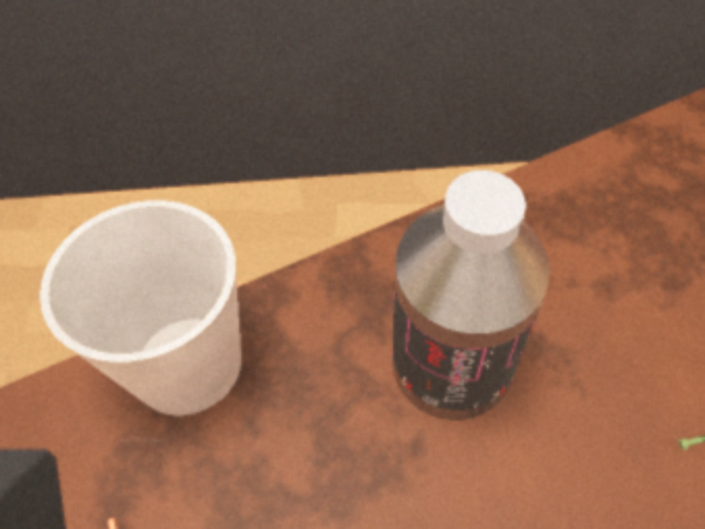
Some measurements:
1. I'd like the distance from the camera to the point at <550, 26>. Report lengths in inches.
26 inches
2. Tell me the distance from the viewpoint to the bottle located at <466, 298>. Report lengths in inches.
11 inches
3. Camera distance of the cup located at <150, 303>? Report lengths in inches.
15 inches
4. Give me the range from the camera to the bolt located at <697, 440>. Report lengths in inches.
14 inches
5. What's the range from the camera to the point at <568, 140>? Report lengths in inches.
32 inches
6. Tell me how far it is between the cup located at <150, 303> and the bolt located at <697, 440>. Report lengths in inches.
11 inches
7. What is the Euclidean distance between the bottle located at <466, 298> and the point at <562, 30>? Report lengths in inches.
19 inches
